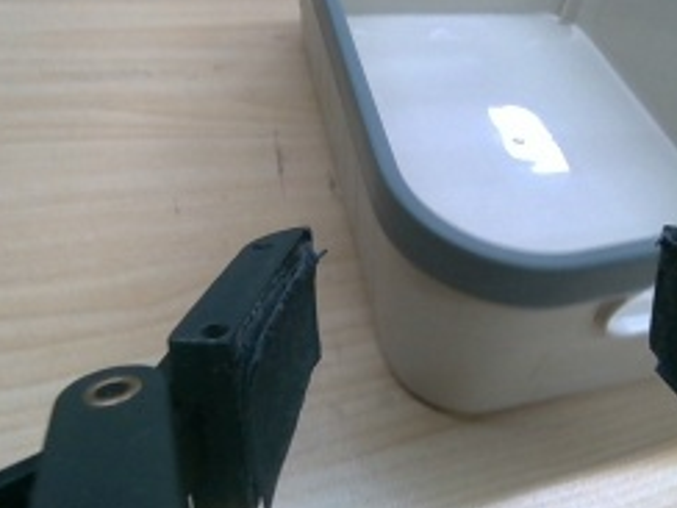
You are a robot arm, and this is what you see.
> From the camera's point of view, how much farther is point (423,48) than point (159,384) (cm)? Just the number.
26.4
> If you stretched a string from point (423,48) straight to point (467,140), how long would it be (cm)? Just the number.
8.0
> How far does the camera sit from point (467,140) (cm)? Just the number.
28.5
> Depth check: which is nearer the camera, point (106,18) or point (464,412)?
point (464,412)
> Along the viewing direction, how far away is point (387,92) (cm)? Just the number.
30.4
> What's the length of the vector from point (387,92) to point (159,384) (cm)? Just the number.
25.7
